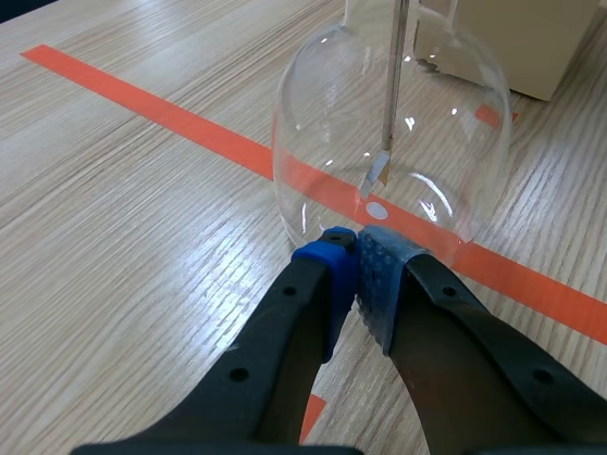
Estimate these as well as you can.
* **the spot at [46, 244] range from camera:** 0.21 m
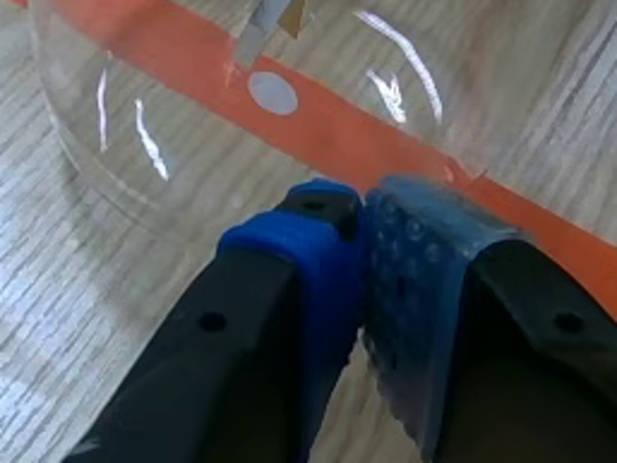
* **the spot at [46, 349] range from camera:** 0.17 m
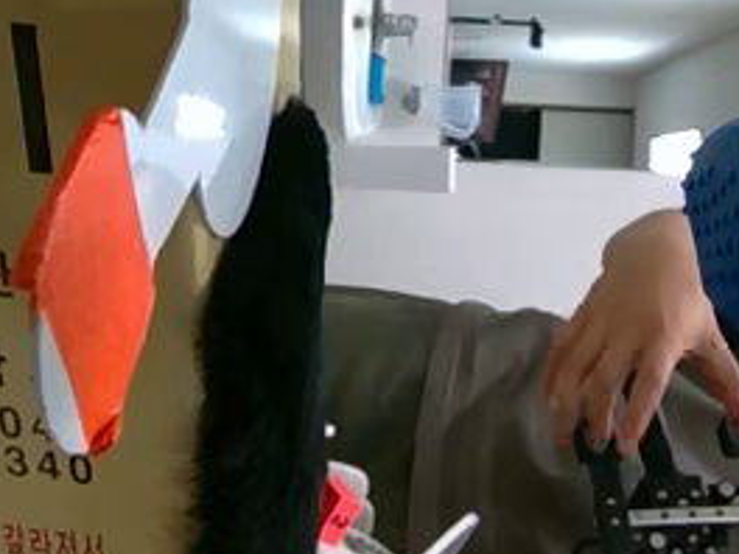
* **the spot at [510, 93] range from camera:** 2.70 m
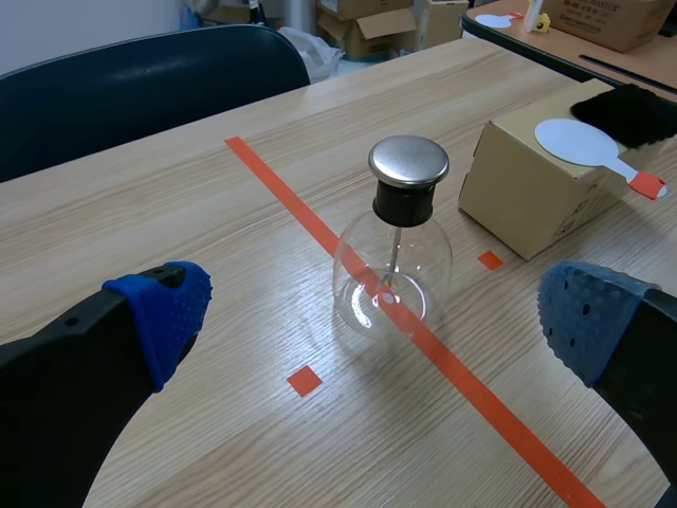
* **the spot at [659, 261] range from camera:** 0.41 m
